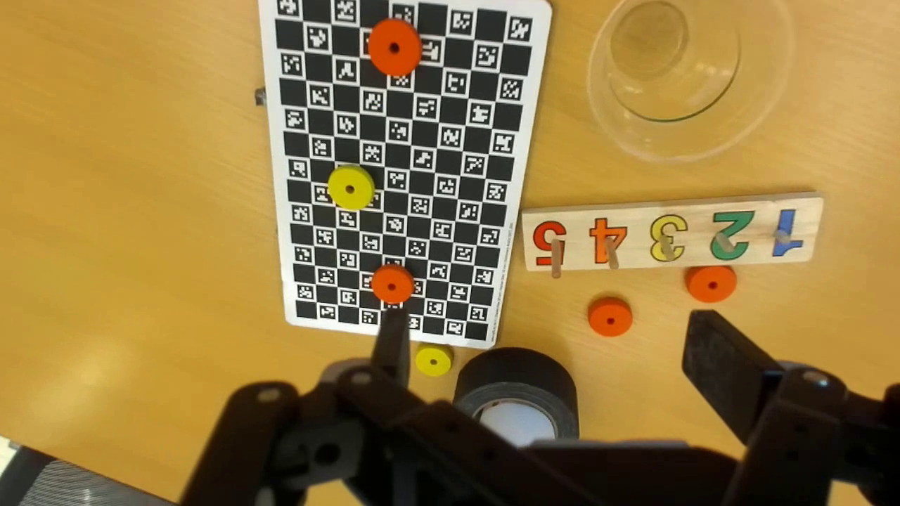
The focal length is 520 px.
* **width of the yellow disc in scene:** 0.038m
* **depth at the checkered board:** 0.399m
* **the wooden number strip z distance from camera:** 0.412m
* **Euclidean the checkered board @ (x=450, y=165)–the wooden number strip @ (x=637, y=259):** 0.166m
